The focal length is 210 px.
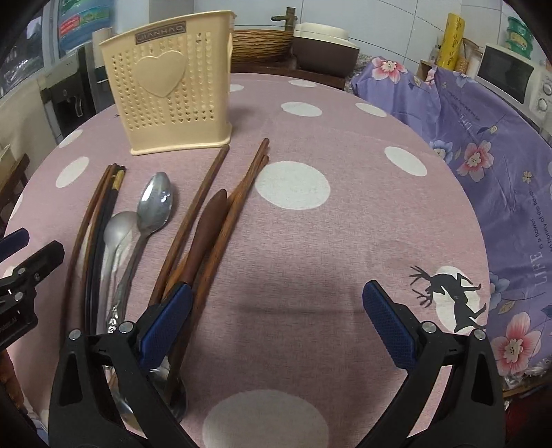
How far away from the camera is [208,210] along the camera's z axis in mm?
147

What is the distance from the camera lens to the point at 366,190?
0.203m

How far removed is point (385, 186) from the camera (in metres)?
0.210

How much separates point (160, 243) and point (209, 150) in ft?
0.421

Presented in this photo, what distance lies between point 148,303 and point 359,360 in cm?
13.9

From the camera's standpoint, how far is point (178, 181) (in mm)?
189

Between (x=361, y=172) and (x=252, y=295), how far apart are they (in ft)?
0.579

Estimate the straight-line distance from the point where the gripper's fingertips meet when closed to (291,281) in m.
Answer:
0.012

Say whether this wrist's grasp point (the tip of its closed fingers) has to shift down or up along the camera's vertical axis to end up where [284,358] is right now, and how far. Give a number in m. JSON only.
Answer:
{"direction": "down", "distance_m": 0.043}

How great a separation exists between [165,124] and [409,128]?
44.3 centimetres

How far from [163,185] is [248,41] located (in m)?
0.719

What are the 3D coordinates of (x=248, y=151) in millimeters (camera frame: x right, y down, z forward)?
(-31, -80, 228)

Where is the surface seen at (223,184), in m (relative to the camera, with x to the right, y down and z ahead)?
(-0.050, -0.035, 0.191)

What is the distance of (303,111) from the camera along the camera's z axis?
0.320m

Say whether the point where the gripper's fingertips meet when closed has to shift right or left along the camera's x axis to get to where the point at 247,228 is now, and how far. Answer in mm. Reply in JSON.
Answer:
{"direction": "left", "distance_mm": 24}

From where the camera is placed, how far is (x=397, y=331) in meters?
0.068

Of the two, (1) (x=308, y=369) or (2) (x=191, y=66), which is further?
(2) (x=191, y=66)

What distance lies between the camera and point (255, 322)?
118 mm

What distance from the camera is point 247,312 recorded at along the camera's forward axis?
12.1cm

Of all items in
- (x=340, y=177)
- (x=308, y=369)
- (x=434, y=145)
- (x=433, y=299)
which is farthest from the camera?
(x=434, y=145)

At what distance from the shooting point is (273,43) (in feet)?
1.885

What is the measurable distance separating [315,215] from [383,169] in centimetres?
12.9

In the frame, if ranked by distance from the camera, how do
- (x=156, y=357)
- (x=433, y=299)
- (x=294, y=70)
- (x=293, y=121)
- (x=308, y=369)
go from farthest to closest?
(x=294, y=70)
(x=293, y=121)
(x=433, y=299)
(x=308, y=369)
(x=156, y=357)

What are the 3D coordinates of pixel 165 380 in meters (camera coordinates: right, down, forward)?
(-0.062, 0.089, 0.082)

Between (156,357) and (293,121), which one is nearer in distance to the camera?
(156,357)

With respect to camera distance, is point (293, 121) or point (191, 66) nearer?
point (191, 66)

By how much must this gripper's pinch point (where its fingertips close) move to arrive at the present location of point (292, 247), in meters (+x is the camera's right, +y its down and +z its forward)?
(0.011, -0.018, 0.025)
